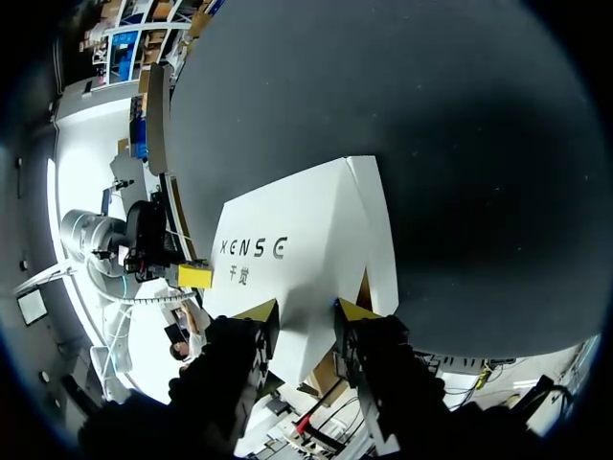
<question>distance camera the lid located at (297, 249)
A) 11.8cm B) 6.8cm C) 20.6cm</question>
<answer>A</answer>
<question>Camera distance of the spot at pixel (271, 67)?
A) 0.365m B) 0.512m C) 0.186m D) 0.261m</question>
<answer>C</answer>
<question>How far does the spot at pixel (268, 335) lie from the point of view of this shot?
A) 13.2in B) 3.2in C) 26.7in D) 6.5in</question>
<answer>B</answer>
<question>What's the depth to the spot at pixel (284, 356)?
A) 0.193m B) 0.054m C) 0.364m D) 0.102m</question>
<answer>D</answer>
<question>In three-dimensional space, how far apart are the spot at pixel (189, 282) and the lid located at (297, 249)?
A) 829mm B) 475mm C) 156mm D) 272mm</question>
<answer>C</answer>
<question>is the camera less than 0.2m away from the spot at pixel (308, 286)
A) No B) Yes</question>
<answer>B</answer>
